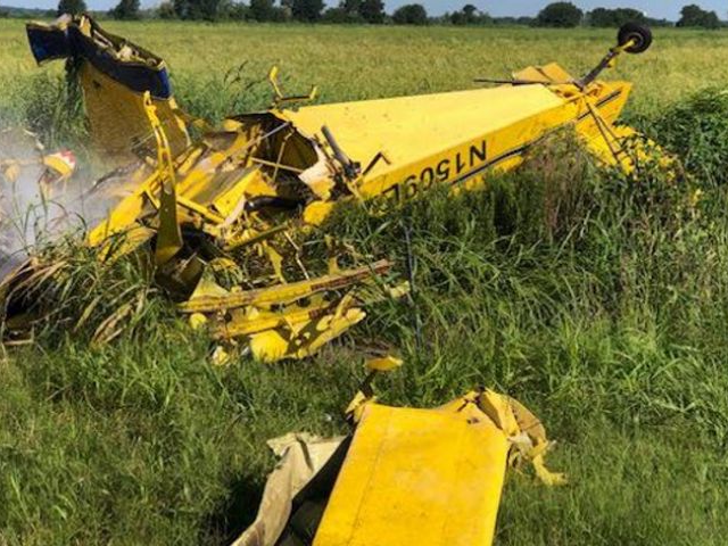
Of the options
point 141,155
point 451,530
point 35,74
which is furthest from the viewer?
point 35,74

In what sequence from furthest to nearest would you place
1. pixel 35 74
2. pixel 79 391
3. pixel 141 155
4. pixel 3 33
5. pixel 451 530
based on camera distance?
1. pixel 3 33
2. pixel 35 74
3. pixel 141 155
4. pixel 79 391
5. pixel 451 530

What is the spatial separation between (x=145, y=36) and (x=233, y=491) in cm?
1302

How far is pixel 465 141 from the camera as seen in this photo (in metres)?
5.63

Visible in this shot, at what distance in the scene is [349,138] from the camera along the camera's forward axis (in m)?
5.55

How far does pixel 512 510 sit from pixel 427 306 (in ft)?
5.98

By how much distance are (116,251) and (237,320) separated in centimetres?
76

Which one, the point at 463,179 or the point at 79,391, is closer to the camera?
the point at 79,391

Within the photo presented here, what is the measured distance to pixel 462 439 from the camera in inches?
107

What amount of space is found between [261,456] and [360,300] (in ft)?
4.60

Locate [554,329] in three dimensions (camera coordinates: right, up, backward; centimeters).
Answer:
(102, -30, -466)

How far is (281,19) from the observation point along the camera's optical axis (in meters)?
11.0

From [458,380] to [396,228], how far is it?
4.79 feet

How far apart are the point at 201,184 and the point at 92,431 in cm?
179

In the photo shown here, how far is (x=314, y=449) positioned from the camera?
3.01m

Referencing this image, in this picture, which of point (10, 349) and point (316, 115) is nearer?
point (10, 349)

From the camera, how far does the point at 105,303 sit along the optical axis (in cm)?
431

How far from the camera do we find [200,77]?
10.8 metres

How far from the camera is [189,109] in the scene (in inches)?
346

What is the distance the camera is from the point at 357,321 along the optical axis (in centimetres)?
445

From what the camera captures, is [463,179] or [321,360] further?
[463,179]

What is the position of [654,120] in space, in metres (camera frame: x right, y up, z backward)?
(2.45, 1.29, -7.35)

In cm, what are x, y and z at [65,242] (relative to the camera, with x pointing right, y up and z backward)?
(-153, 16, -449)
